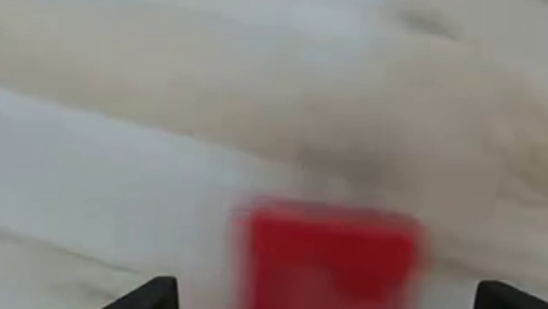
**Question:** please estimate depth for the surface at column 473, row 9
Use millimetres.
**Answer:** ~148 millimetres

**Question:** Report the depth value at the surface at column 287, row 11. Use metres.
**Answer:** ~0.155 metres

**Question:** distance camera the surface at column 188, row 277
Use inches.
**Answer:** ~6.6 inches

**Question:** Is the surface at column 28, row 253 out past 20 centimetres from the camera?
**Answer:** no

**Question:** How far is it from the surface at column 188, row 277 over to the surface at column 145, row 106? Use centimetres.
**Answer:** ~5.3 centimetres

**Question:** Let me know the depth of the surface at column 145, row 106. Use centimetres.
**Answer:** ~16.4 centimetres

